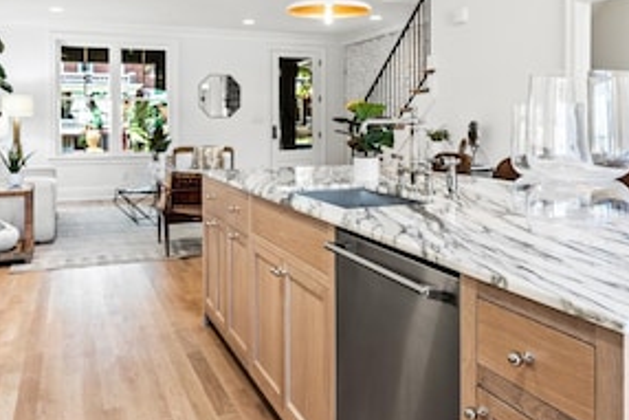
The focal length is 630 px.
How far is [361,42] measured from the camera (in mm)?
10056

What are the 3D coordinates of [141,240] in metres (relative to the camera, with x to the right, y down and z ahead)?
(-1.63, 0.26, 6.08)

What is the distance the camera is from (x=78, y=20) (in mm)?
8600

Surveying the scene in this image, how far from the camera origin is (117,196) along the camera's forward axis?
8.75 m

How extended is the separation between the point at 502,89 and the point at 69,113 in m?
6.53

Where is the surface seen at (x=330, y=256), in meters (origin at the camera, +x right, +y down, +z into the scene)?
(0.05, 0.12, 1.80)

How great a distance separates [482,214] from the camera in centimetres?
174

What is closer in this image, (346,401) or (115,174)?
(346,401)

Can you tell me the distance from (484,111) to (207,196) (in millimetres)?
3053

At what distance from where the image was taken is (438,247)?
50.4 inches

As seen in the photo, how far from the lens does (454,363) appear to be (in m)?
1.25

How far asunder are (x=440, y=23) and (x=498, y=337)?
215 inches

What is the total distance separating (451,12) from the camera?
231 inches

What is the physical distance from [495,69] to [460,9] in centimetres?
76

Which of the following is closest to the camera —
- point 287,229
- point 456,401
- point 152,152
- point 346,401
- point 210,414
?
point 456,401

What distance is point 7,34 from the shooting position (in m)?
8.72

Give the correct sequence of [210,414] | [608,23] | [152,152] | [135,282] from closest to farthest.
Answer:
[210,414], [135,282], [608,23], [152,152]

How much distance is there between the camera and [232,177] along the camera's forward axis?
3054mm

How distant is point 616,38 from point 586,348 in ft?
19.7

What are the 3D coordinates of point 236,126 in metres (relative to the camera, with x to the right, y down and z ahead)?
(-1.26, -1.40, 10.16)

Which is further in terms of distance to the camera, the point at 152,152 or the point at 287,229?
the point at 152,152

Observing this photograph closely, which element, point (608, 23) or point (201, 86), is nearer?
point (608, 23)

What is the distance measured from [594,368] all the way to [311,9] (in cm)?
307
